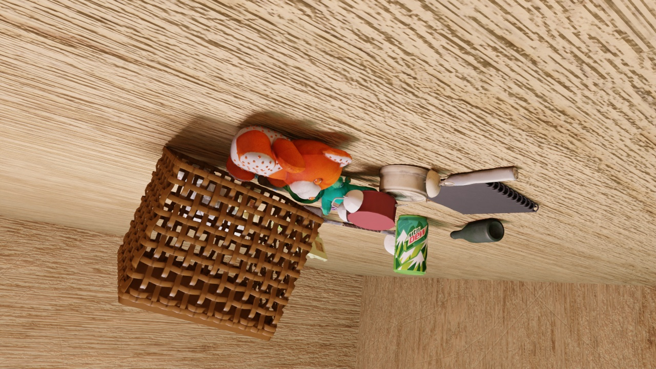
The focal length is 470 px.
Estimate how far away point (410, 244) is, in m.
1.16
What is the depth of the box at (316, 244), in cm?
125.7
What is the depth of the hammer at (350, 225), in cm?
131.0
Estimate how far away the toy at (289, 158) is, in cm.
70.6
